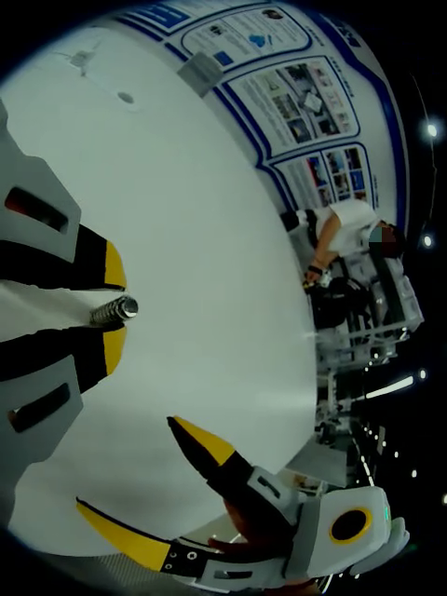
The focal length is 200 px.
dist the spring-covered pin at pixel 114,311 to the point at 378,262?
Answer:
289.2 cm
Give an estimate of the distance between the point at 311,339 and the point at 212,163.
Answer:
112.5 cm
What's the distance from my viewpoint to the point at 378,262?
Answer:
193.2 cm
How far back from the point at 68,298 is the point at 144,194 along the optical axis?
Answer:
8.3 cm
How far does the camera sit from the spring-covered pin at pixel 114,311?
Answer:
10.9 cm
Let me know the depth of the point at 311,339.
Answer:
114.9 cm
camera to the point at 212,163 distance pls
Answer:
39.5 cm
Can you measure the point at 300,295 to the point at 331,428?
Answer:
553.1 cm
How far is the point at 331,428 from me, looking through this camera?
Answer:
410.2 cm
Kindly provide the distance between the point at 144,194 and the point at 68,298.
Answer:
15.7 cm
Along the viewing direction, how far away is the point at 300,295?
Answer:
101.0 cm
